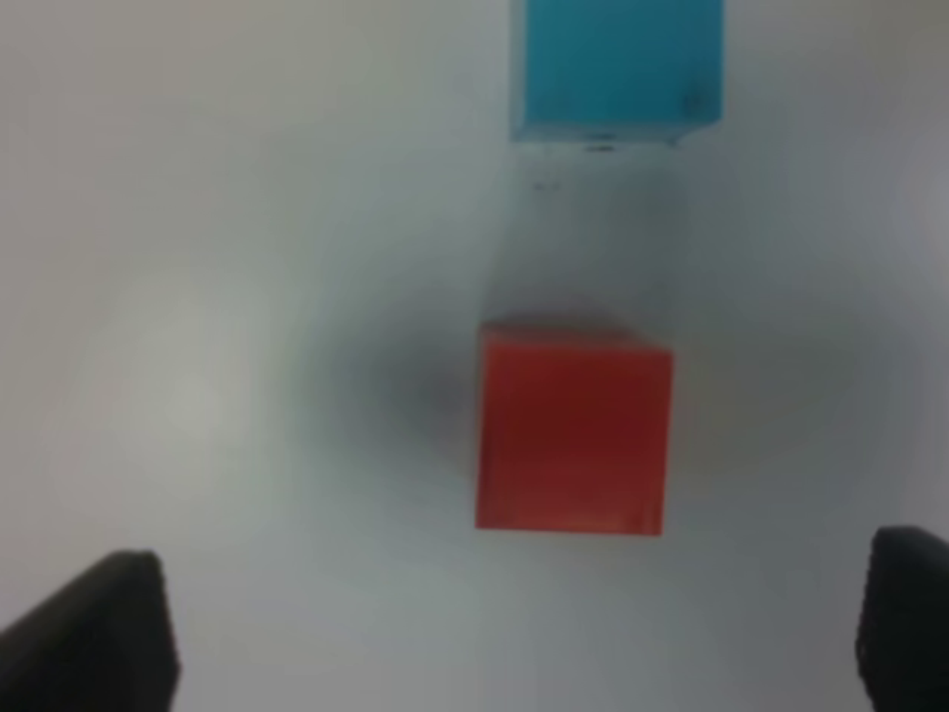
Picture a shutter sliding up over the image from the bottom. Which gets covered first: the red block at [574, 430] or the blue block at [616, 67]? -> The red block
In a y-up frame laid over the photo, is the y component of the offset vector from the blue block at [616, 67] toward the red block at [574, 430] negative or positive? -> Negative
